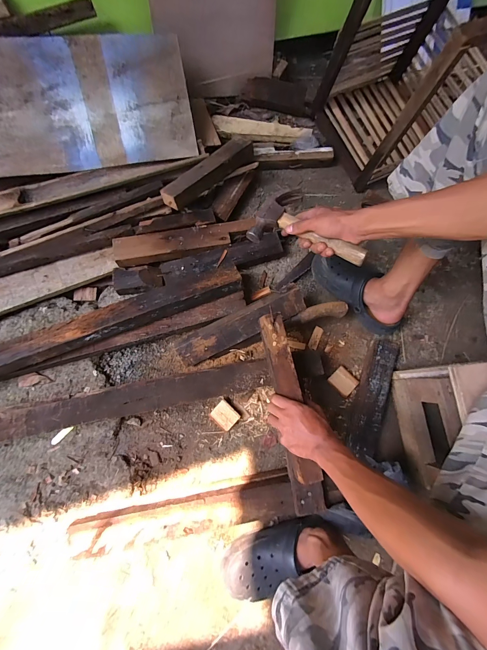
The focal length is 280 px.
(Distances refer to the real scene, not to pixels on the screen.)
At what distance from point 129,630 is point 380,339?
0.864 metres

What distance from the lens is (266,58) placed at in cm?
84.2

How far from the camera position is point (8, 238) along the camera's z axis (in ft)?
2.375

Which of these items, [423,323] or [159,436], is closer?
[159,436]

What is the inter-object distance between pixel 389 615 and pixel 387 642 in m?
0.038

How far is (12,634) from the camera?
57.3cm

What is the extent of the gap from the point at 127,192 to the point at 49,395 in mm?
527

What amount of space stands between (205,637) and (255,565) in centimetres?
20.5

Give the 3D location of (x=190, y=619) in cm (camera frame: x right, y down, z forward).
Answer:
(-11.2, 62.5, 59.8)

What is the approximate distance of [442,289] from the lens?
0.793 m

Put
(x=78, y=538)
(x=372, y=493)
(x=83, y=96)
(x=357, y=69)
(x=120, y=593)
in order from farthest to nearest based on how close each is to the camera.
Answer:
(x=357, y=69), (x=83, y=96), (x=120, y=593), (x=78, y=538), (x=372, y=493)

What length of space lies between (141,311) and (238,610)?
2.253 ft

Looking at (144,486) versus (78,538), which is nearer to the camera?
(78,538)

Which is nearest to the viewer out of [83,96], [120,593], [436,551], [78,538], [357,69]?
[436,551]

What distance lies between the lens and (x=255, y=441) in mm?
684

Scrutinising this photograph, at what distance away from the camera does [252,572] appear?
564 millimetres

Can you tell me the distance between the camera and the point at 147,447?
677 millimetres

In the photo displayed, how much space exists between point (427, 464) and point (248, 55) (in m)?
1.199

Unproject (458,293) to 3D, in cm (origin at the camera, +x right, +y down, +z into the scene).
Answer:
(60.5, -8.9, 79.0)

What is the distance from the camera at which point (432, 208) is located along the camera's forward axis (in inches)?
15.40

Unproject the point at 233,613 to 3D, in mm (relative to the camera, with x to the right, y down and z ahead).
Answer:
(-23, 625, 610)

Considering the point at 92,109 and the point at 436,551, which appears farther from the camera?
the point at 92,109

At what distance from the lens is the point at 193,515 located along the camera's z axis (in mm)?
560
